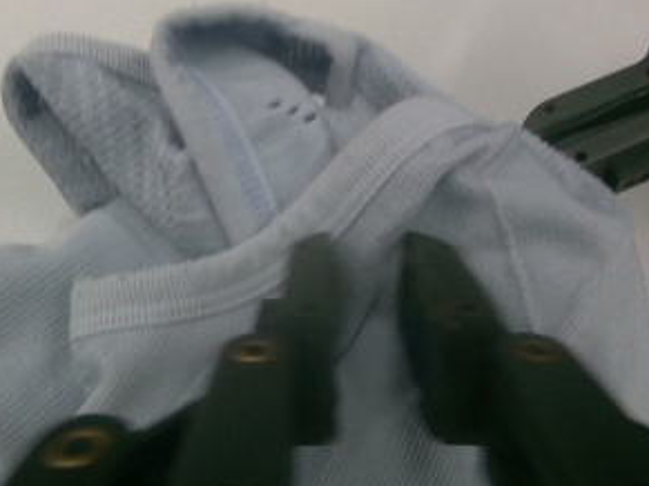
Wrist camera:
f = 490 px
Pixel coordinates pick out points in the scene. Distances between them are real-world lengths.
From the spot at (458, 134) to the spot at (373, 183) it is 20 mm.
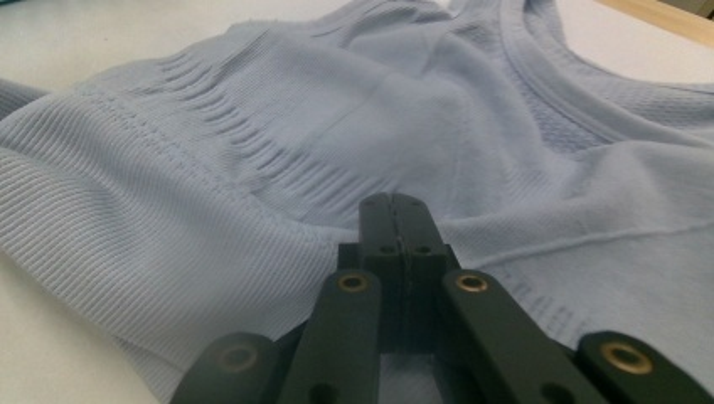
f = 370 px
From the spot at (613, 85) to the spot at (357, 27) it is 145 mm.
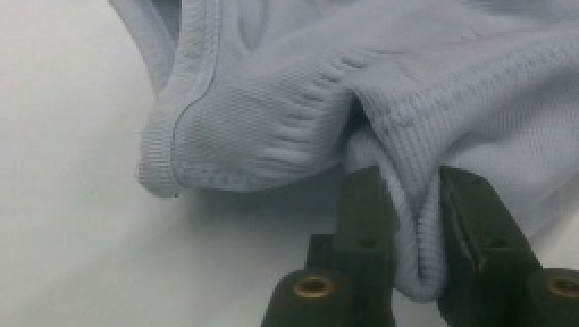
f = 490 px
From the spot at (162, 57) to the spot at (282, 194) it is 79 mm.
